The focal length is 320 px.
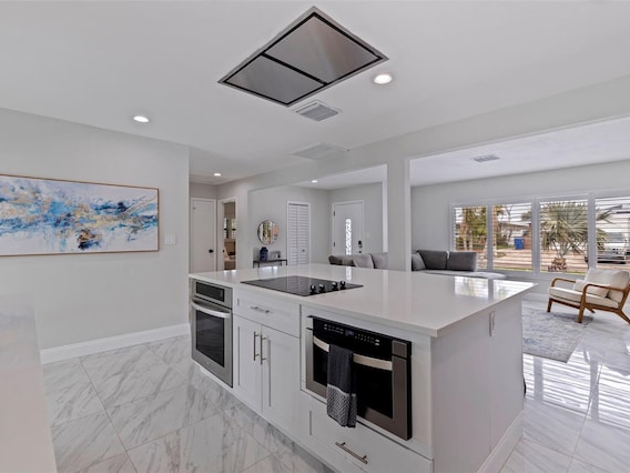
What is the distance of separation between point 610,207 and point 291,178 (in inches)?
214

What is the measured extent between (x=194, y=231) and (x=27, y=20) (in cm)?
558

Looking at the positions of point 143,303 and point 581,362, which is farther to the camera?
point 143,303

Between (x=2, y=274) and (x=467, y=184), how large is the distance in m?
7.66

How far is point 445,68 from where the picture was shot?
2.26m

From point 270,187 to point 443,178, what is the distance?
3668 millimetres

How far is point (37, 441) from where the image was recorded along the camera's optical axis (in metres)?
0.56

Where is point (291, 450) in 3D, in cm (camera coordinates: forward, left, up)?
(186, 14, -124)

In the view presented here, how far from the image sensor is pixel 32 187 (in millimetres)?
3135

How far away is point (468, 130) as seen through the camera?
123 inches

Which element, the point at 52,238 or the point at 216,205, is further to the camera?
the point at 216,205

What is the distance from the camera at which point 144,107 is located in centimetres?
293

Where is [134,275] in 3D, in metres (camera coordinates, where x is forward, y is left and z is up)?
(3.76, 2.11, -0.46)

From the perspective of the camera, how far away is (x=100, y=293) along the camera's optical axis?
3.53 m

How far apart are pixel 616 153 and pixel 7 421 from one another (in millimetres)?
6783

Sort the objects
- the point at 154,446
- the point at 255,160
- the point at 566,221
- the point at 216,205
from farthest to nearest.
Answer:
the point at 216,205, the point at 566,221, the point at 255,160, the point at 154,446

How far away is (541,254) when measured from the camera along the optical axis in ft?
20.1

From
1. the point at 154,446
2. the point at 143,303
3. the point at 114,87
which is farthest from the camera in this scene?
the point at 143,303

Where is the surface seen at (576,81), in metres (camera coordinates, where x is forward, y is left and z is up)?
(2.39, -1.98, 1.17)

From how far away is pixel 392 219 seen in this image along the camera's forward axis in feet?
12.2

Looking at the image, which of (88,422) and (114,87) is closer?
(88,422)

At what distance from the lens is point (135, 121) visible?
3.30 m

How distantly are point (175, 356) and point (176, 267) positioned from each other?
1.19 metres
